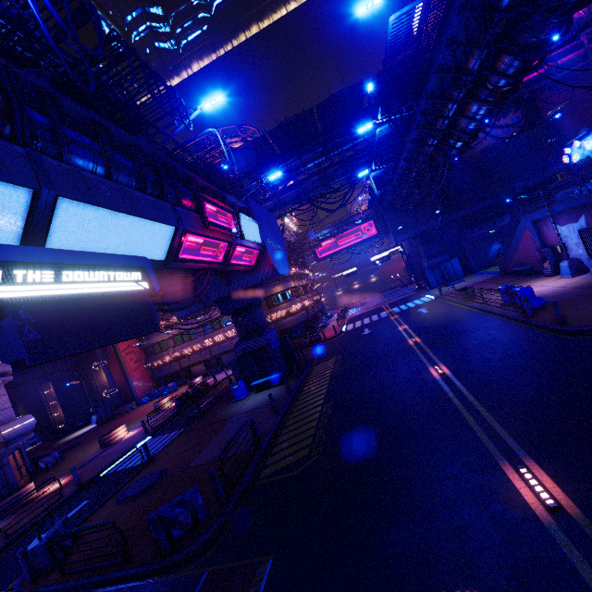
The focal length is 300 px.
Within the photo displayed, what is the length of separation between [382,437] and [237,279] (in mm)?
15006

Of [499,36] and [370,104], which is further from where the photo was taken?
[370,104]

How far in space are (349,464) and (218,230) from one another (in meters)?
10.9

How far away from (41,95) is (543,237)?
92.6 ft

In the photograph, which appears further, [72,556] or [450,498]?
[72,556]

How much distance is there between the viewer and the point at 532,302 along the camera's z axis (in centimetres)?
1541

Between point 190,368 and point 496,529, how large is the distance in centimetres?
4085

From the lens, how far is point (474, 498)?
6.28 meters

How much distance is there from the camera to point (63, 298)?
14.7ft

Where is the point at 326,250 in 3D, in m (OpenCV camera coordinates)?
(6.27, -9.27, 59.94)

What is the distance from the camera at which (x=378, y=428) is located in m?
10.5

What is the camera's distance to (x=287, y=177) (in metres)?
29.5

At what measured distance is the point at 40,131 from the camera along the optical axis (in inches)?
280

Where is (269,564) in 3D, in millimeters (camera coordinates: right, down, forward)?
(-595, 6060, 6676)

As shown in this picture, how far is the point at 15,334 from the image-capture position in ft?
12.0

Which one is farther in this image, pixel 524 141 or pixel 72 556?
pixel 524 141

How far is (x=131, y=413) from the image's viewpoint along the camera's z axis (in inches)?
1390

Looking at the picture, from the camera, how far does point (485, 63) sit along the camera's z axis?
12062 mm

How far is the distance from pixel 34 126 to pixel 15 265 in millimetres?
5276

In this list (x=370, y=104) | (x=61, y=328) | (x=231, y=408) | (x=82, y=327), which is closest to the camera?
(x=61, y=328)

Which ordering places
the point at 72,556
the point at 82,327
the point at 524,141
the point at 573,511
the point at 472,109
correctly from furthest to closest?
the point at 524,141
the point at 472,109
the point at 72,556
the point at 573,511
the point at 82,327

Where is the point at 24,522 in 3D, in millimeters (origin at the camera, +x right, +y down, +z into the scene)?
(-13306, 11085, 14508)

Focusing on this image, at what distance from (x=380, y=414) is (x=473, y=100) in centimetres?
1520
